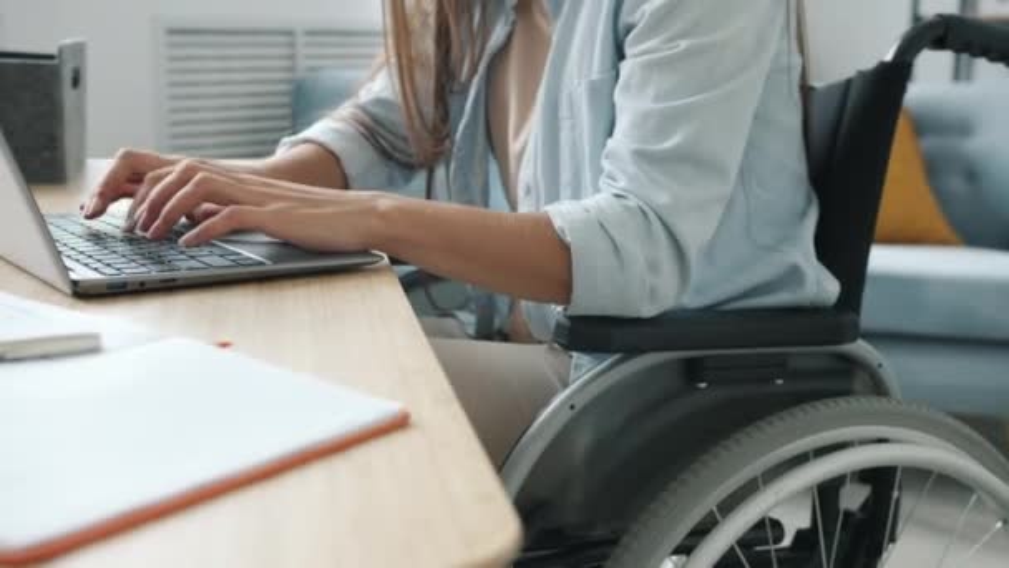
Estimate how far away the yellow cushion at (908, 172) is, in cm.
243.0
